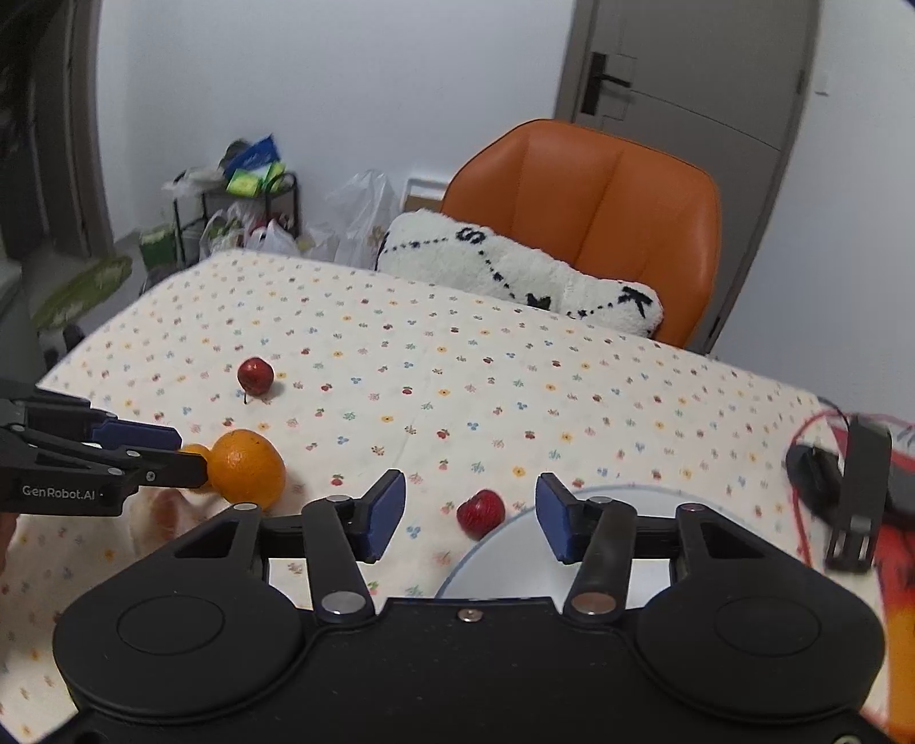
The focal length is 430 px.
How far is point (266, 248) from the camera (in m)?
1.282
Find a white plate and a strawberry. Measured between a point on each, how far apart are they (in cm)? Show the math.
White plate: pixel (513, 561), depth ≈ 17.5 cm
Strawberry: pixel (481, 515), depth ≈ 20.5 cm
Difference across the image ≈ 1.8 cm
Depth difference = 20.5 - 17.5 = 3.0 cm
Distance = √(difference across the image² + depth difference²) = √(1.8² + 3.0²) = 3.5 cm
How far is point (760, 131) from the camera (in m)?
1.077
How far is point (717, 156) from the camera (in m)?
1.192
